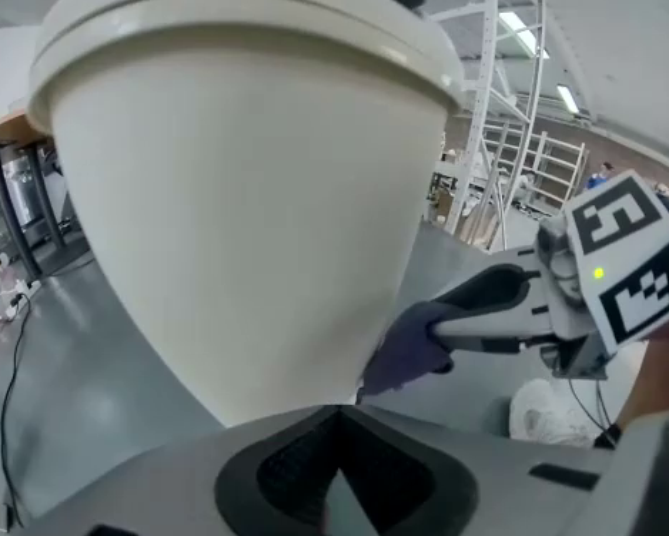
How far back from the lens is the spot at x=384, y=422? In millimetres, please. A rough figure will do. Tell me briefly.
80 millimetres or so.

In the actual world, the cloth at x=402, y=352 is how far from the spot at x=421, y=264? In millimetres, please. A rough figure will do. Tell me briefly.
Around 627 millimetres.

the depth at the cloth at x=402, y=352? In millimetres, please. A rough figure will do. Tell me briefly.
Looks like 164 millimetres.

